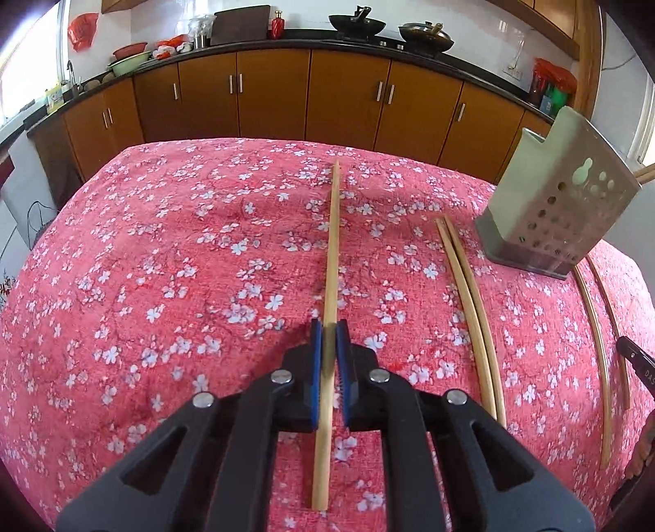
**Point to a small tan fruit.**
No small tan fruit in this image.

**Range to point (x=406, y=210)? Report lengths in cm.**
19.3 cm.

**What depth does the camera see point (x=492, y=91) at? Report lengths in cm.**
79.6 cm.

